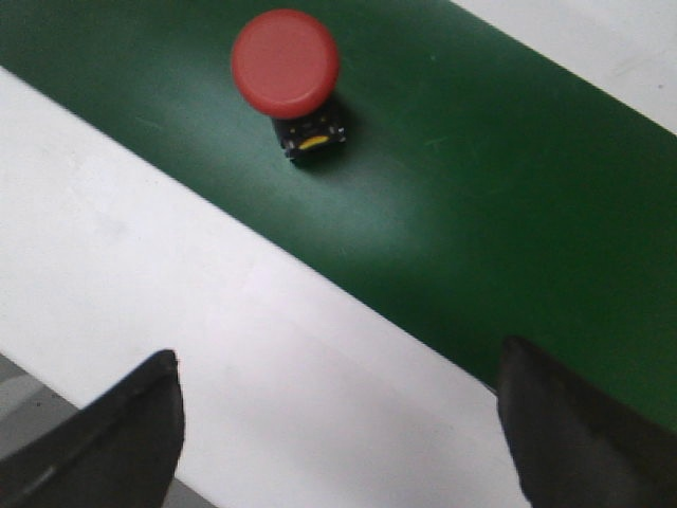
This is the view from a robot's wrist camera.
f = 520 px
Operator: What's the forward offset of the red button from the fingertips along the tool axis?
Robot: 9.5cm
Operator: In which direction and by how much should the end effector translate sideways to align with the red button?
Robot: left by 2.1cm
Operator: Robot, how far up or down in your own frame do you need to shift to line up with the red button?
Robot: up by 6.8cm
